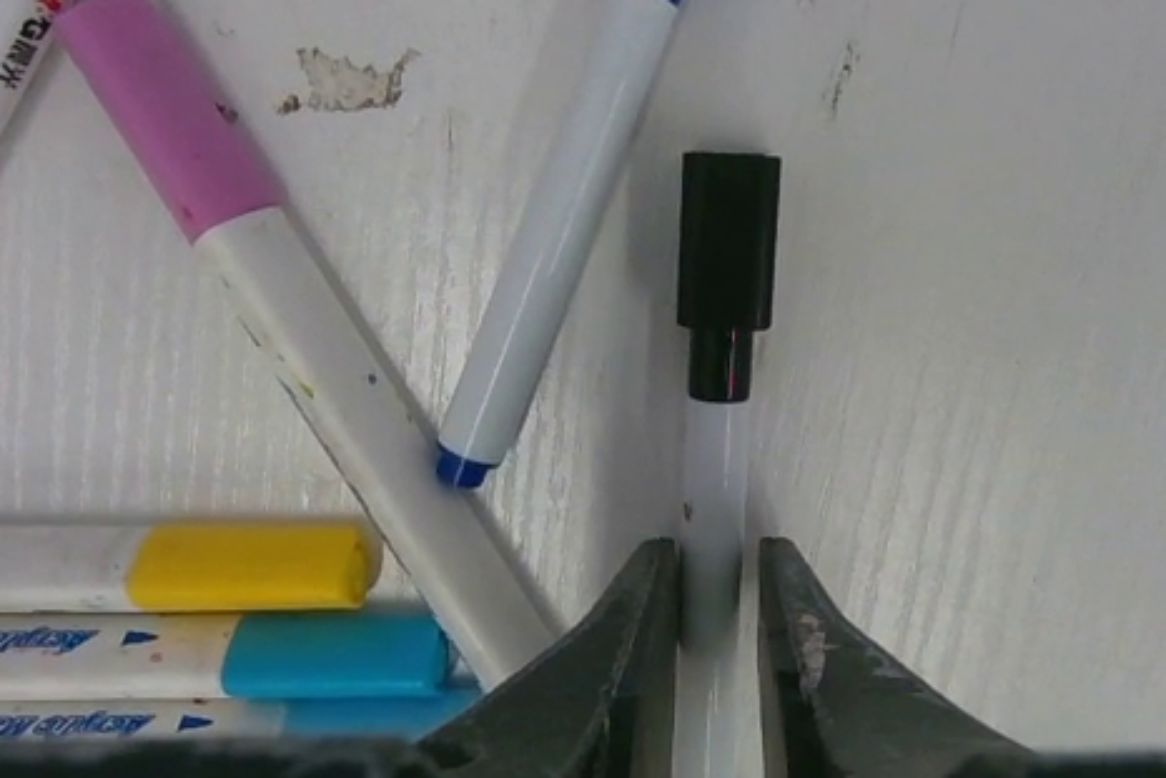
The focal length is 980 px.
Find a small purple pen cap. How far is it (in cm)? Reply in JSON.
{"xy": [209, 174], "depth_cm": 12.6}
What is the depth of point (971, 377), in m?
0.145
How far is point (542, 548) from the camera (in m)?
0.148
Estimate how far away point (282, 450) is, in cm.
14.2
